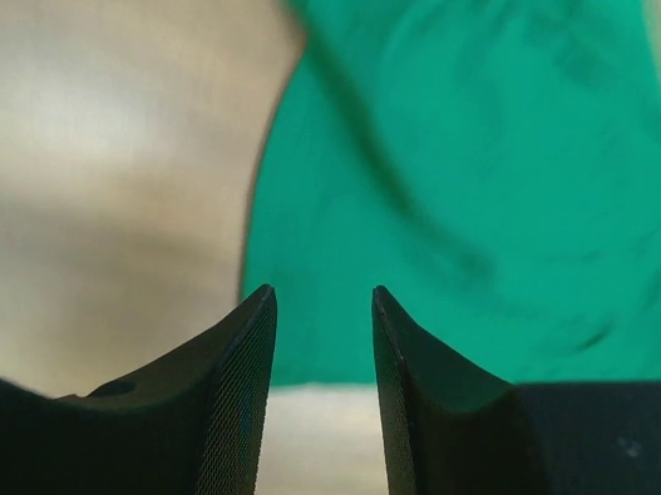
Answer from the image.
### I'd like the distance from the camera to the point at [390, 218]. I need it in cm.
25.5 cm.

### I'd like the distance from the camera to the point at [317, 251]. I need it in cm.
24.1 cm.

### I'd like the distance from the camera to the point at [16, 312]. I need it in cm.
19.7 cm.

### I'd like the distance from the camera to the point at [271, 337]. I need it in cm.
13.4 cm.

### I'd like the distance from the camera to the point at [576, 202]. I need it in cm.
30.1 cm.

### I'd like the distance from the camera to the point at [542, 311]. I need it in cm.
29.7 cm.

